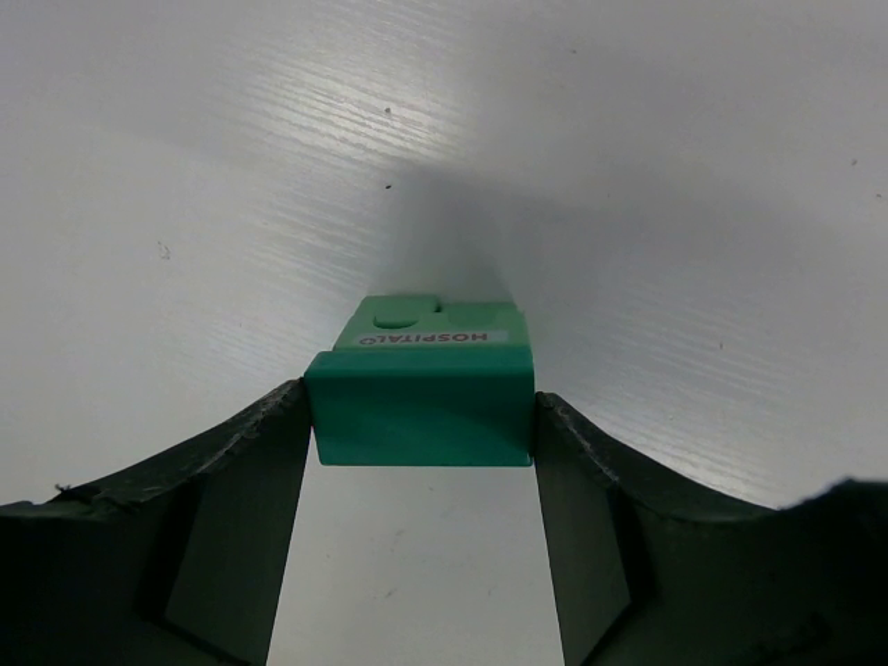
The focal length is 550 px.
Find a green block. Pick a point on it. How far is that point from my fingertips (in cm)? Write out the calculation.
Where the fingertips would meet: at (421, 399), depth ≈ 14.9 cm
Green block: at (421, 405), depth ≈ 14.3 cm
Ahead = object depth − fingertip depth = 14.3 − 14.9 = -0.6 cm
Right of the fingertips ≈ 0.0 cm
Down from the fingertips ≈ 0.1 cm
Distance = √(ahead² + right² + down²) = √((-0.6)² + 0.0² + 0.1²) = 0.6 cm
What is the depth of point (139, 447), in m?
0.25
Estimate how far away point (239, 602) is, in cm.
9.9
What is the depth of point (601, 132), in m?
0.19
